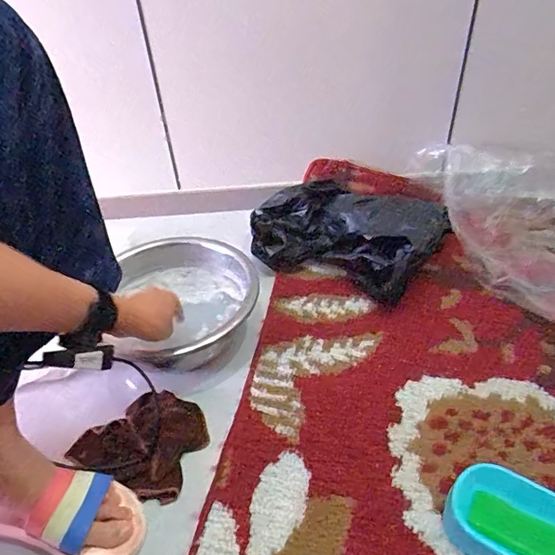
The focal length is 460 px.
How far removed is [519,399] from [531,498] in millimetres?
172

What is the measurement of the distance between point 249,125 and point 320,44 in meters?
0.366

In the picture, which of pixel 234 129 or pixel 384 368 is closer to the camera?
pixel 384 368

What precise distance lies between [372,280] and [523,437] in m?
0.345

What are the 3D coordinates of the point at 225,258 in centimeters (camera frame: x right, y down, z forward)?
(-9.5, -3.3, 84.3)

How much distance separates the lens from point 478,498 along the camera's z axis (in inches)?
20.07

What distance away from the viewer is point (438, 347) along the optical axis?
0.736m

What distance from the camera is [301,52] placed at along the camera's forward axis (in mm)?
1068

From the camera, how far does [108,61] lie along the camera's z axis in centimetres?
89.2

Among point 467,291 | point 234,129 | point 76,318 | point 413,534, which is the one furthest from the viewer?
point 234,129

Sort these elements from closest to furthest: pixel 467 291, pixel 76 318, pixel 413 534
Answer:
pixel 76 318, pixel 413 534, pixel 467 291

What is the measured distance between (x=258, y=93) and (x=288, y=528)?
3.468ft

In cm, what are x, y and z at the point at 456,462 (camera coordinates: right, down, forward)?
(22.8, 23.6, 57.7)

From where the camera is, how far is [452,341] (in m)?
0.745

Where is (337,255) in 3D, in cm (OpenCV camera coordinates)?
(11.3, -4.1, 87.4)

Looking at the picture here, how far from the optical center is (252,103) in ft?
4.171

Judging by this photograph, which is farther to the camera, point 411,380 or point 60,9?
point 60,9

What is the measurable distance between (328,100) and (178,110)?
0.480 meters

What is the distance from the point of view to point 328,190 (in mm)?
967

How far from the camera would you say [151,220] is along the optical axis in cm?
107.5

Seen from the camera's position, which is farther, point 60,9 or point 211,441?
point 60,9

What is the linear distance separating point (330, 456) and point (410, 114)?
0.785 metres

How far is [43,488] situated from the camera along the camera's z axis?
50.5 cm
